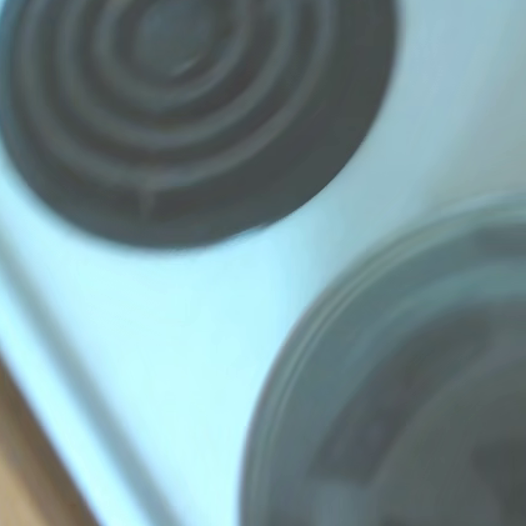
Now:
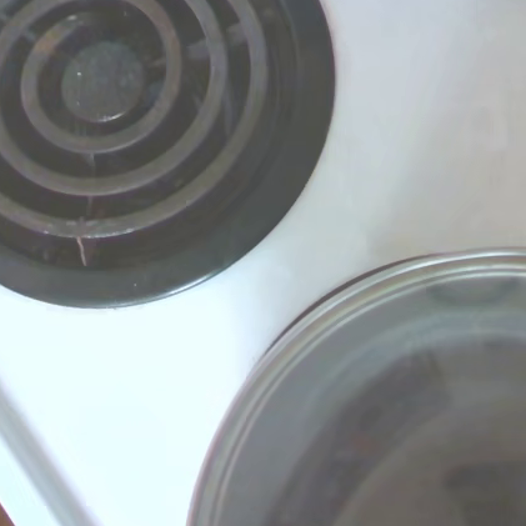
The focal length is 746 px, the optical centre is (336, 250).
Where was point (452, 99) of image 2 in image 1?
[513, 60]
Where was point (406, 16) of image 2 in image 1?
out of view
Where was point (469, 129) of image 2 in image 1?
out of view
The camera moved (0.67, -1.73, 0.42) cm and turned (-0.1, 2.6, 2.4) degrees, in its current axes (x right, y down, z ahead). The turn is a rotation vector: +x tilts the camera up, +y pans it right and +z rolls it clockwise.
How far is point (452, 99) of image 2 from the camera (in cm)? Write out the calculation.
Same point in image 1: (513, 60)
Lens distortion: small
Corrected for the turn = (513, 60) rotated by (0.1, -2.6, -2.4) degrees = (470, 54)
Disparity in y = 54 - 99 = -45 px
Pixels from centre = 54 - 250 = -196 px
Depth = (focal length × move down - pixels from centre × move ahead) / disparity = (746 × (-1.73) - (-196) × 0.42) / (-45) = (-1290.58 - (-82.32)) / (-45) = -1208.26 / (-45) = 26.9 cm
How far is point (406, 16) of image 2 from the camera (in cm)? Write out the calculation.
Same point in image 1: out of view, so can't triangulate
Depth by eye ≈ 28.7 cm
